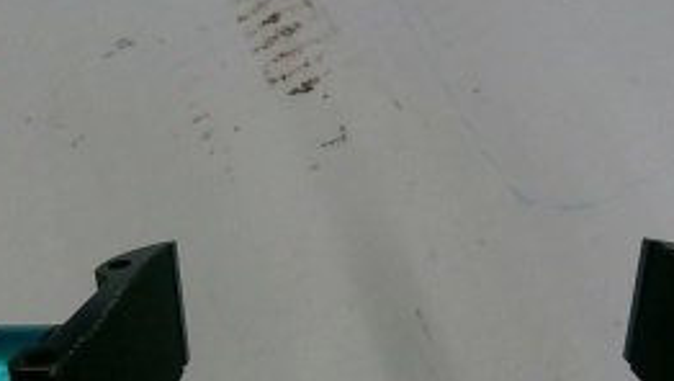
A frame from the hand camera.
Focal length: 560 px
> how far apart pixel (356,240) and pixel (600,202)
(in millimeters) Leave out the unit.
111
> how far apart pixel (603,32) and pixel (600,274)
(in millimeters) Leave out the unit.
123
> how far apart pixel (595,132) and pixel (482,68)
(in millimeters) Leave out the unit.
62
> Tell me the distance from the viewpoint to pixel (600,202). (in millimeters) Leave out the unit.
249
> Quick one: depth of pixel (600,274) in millimeters? Leave out the unit.
237
> Is pixel (482,68) less than 530 millimetres from the camera?
yes
> Could you check which is nearer to the camera, pixel (605,361) or pixel (595,132)?
pixel (605,361)
